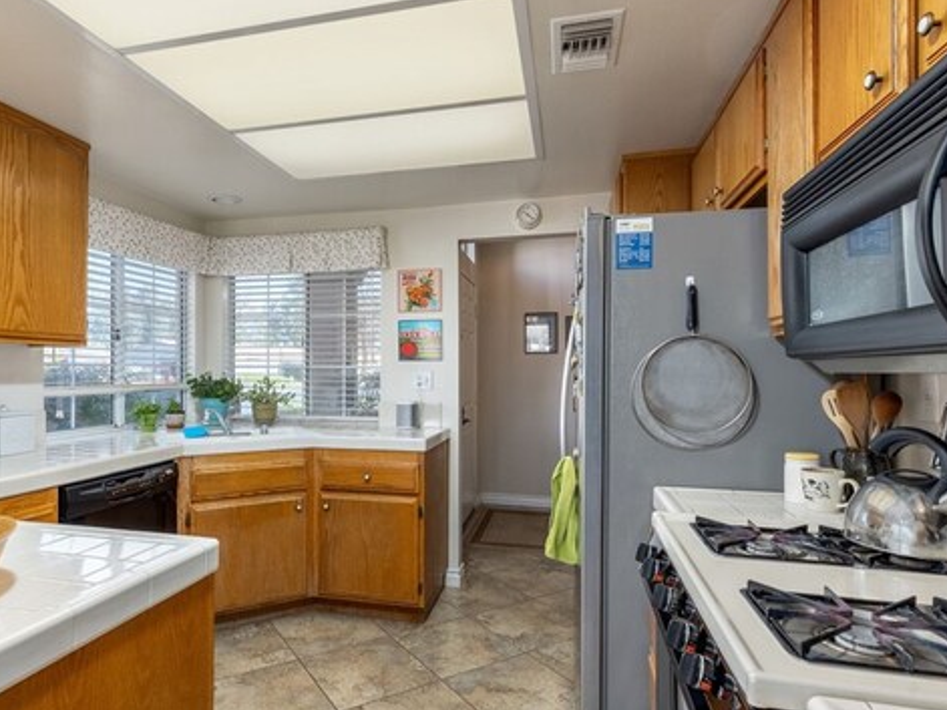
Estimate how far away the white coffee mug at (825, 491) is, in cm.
145.4
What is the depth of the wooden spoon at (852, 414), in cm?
154.2
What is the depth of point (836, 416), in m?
1.553
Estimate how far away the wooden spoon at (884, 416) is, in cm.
147.2
